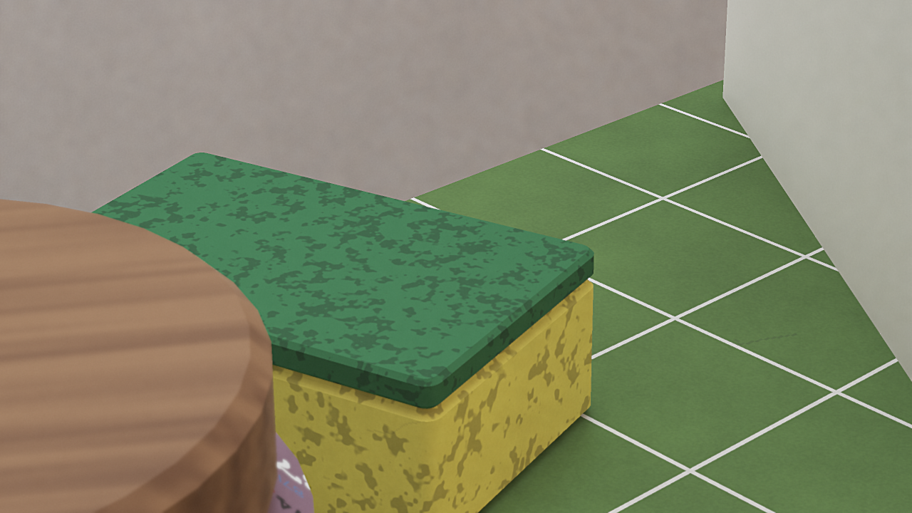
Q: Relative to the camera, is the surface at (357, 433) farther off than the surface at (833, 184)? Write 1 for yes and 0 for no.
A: 0
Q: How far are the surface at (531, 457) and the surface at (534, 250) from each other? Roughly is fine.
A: 40 millimetres
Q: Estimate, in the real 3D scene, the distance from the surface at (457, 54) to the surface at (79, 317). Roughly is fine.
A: 681 millimetres
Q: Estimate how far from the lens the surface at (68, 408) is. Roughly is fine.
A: 194 millimetres
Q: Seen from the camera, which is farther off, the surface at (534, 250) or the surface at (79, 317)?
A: the surface at (534, 250)
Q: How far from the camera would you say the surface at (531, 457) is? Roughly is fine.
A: 415 millimetres
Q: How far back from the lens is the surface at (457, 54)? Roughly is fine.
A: 884 millimetres
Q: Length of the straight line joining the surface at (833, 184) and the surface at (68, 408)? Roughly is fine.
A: 323 millimetres
